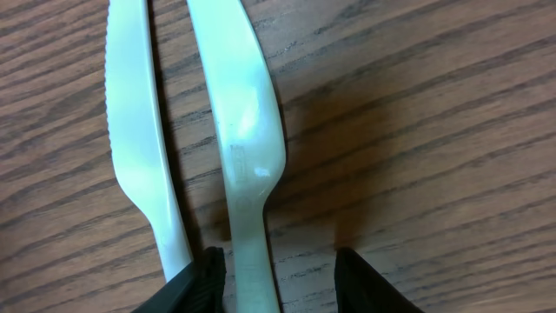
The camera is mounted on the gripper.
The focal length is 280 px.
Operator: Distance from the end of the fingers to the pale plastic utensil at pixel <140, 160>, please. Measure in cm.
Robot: 5.7 cm
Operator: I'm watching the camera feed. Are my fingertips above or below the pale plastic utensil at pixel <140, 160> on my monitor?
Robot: below
